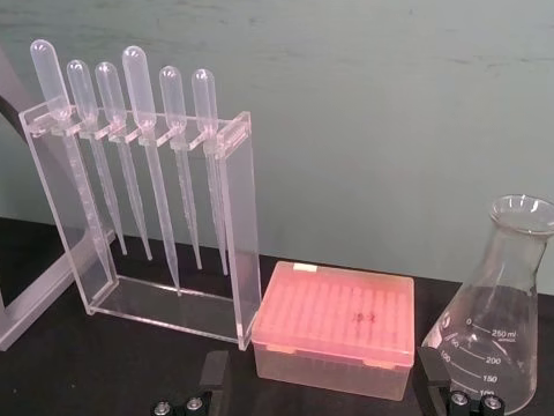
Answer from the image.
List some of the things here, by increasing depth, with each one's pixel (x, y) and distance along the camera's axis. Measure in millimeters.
1. plastic transfer pipette: [202, 80], 273 mm
2. plastic transfer pipette: [134, 59], 275 mm
3. plastic transfer pipette: [171, 82], 280 mm
4. plastic transfer pipette: [107, 80], 291 mm
5. plastic transfer pipette: [43, 53], 293 mm
6. plastic transfer pipette: [79, 75], 296 mm
7. pink pipette tip box: [347, 331], 326 mm
8. clear acrylic pipette rack: [104, 287], 417 mm

